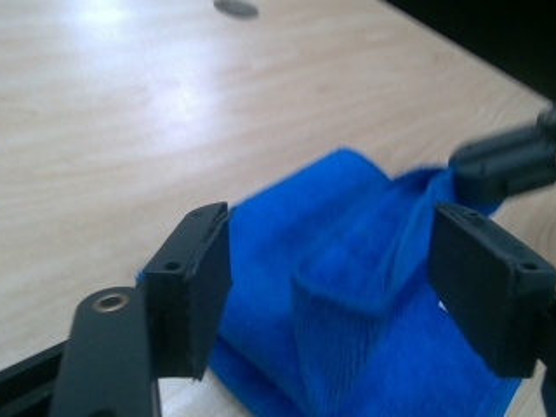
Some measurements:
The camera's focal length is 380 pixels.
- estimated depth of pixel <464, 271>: 8.1 cm
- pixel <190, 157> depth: 24.1 cm
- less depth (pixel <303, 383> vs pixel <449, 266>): pixel <449, 266>
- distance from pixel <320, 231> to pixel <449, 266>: 11.1 cm
